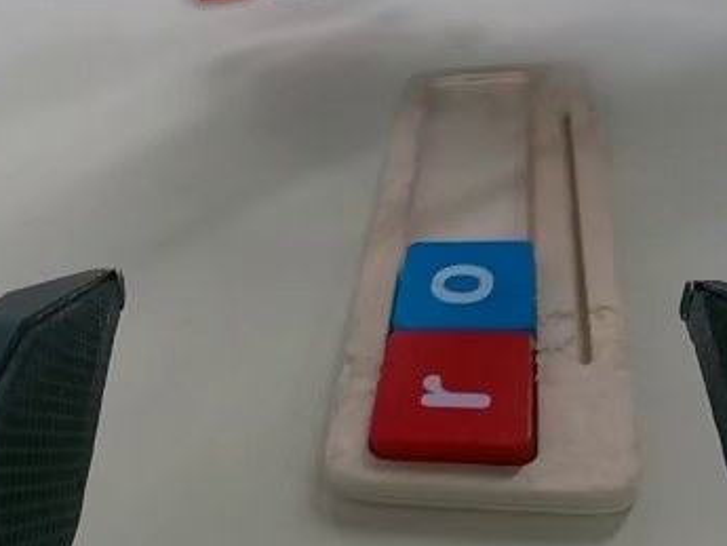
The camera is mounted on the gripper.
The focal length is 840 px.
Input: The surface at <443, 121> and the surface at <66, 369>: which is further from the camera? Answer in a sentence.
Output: My answer is the surface at <443, 121>.
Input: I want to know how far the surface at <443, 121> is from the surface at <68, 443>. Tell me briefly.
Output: Roughly 7.2 inches.
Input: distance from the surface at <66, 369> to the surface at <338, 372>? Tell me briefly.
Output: About 4.2 inches apart.
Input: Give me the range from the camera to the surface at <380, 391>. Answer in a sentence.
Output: It's 6.5 inches away.
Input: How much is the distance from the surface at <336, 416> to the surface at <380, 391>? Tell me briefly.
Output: Around 0.4 inches, point to point.
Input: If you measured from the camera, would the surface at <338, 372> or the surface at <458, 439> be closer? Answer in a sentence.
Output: That would be the surface at <458, 439>.
